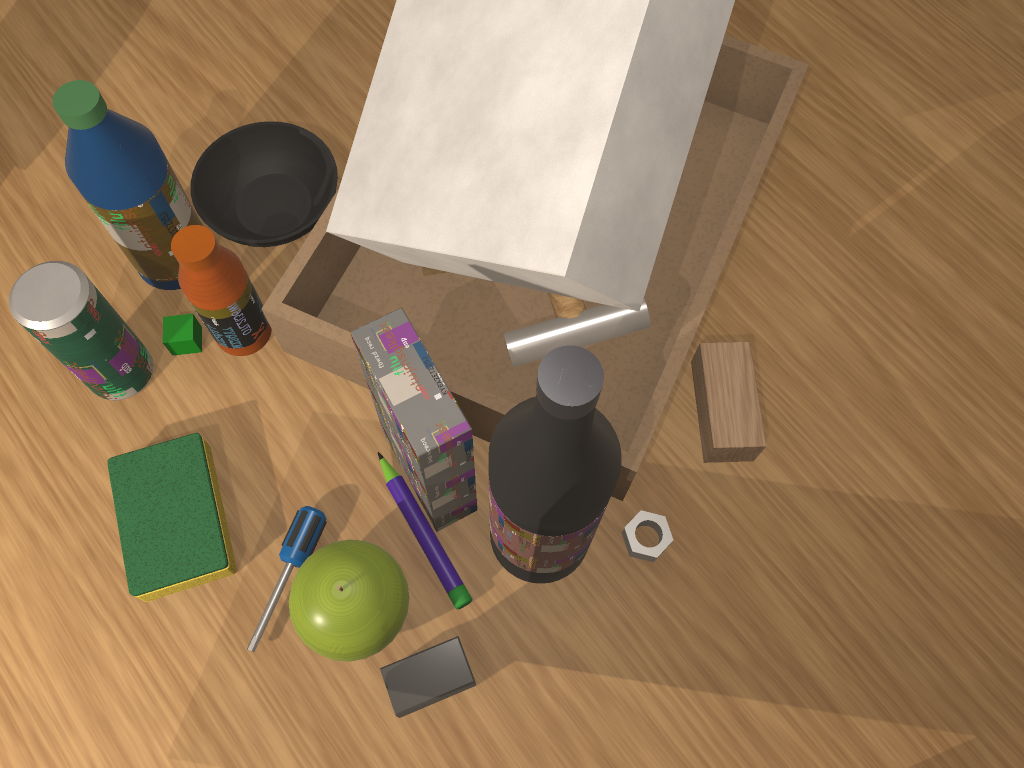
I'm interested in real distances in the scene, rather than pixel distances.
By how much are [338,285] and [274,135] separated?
15.0 cm

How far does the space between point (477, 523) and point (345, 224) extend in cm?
24.3

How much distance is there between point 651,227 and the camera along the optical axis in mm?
563

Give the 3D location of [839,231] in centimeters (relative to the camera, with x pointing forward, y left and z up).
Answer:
(79.6, -28.8, 13.4)

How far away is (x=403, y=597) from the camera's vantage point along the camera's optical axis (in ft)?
2.019

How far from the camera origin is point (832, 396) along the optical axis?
73.4cm

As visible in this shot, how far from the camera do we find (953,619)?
66.7 cm

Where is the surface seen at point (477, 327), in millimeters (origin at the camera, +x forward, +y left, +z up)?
(750, 29, 47)

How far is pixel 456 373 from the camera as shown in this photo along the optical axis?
0.733 m

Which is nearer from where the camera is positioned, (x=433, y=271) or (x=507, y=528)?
(x=507, y=528)

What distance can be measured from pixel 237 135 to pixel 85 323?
24.4 centimetres

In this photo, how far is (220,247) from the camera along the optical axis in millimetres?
645

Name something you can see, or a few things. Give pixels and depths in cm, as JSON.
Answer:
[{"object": "can", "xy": [81, 329], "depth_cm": 61.9}, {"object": "sponge", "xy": [170, 517], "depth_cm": 65.6}]

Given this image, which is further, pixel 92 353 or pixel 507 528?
pixel 92 353

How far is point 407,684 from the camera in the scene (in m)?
0.613

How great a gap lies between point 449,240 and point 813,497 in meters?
0.349

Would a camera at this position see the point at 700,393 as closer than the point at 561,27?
No

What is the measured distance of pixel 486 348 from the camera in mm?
742
